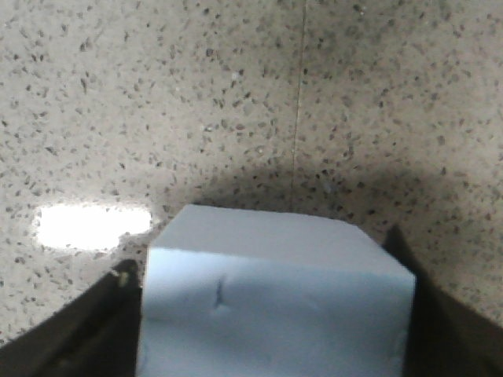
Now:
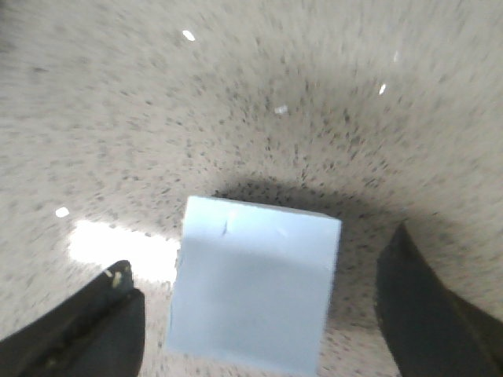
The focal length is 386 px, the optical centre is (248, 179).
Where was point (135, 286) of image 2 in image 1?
on the gripper
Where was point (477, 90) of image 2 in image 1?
[139, 51]
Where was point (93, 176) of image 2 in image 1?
out of view
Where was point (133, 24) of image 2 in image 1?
out of view
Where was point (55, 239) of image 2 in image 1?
out of view
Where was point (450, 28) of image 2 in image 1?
out of view
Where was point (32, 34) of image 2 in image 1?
out of view
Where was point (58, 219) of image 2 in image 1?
out of view
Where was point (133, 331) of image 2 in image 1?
on the gripper
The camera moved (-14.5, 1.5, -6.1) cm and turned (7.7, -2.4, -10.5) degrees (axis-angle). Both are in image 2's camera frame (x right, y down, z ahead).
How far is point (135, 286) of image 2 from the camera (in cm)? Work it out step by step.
Match in image 1: it moves with the camera, so can't triangulate
Depth by eye: about 11.0 cm
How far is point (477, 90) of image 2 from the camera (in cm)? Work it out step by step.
Match in image 1: (139, 51)
Lens distortion: small
With the camera's turn undone = (139, 51) rotated by (-7.7, 2.4, 10.5) degrees = (179, 92)
Parallax in x = 179 - 477 = -298 px
Pixels from centre = 179 - 248 = -69 px
Depth = (focal length * move right - pixels from centre * move ahead) / parallax = (386 * (-14.5) - (-69) * (-6.1)) / (-298) = (-5597 - 420.9) / (-298) = -6017.9 / (-298) = 20.2 cm
